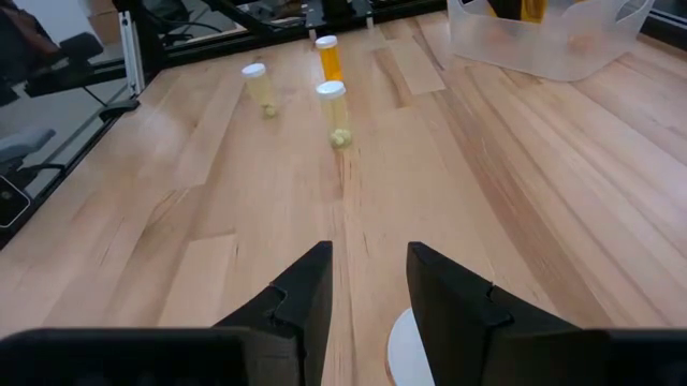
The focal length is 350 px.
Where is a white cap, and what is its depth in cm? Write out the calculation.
Position in the image: (333, 89)
Edge pixels: (318, 95), (342, 84)
Apparent span = √((342 - 318)² + (95 - 84)²) = 26 px
True span ≈ 2.5 cm
Depth = focal length × true span / apparent span = 350 × 2.5 / 26 = 33.7 cm
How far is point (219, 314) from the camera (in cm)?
23.1
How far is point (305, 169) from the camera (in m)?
0.34
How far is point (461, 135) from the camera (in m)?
0.33
